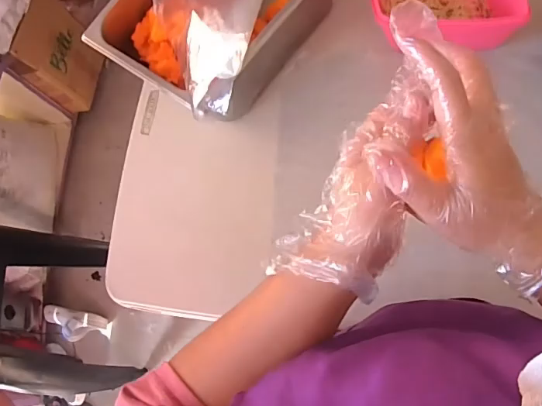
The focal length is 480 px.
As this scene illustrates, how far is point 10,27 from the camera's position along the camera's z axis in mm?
1184

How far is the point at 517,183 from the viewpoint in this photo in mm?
262

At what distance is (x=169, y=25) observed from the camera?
23.74 inches

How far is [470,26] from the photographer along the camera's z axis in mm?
595

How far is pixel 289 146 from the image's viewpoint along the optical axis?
663 mm

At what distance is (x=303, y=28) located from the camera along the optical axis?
678 millimetres

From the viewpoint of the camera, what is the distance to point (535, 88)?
630 mm

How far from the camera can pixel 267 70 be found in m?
0.66

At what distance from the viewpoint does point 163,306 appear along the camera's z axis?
0.67 metres
